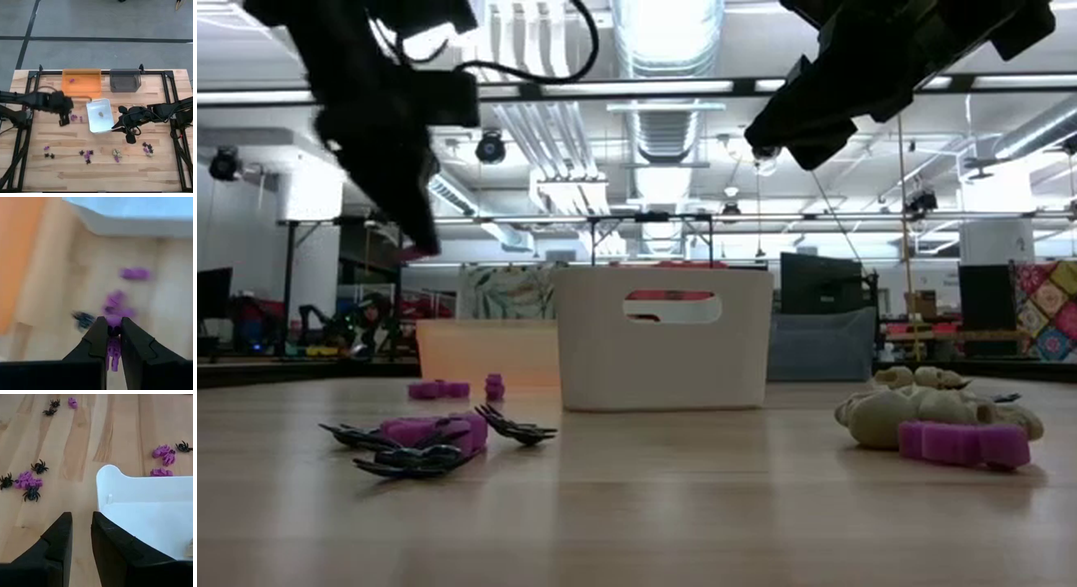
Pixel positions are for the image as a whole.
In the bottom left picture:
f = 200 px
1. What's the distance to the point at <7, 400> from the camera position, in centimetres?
About 45.1 cm
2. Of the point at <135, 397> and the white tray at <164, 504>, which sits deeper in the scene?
The point at <135, 397>
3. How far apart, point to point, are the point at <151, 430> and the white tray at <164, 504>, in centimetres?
About 17.4 cm
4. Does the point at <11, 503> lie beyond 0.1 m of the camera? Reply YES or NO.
YES
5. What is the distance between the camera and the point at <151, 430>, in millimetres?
About 409 mm
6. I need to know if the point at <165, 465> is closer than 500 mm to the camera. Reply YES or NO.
YES
